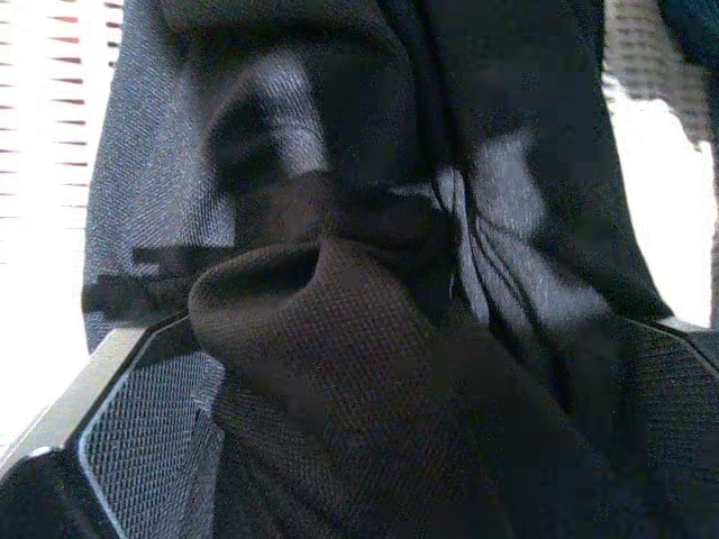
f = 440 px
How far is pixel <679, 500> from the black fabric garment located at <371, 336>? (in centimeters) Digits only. 6.6
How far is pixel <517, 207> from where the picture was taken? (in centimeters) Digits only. 9.5
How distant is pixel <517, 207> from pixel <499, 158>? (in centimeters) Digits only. 1.1
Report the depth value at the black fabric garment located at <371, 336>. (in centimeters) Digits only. 7.1
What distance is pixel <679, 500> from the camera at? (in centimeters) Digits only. 8.1
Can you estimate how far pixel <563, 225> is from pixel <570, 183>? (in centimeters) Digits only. 0.9
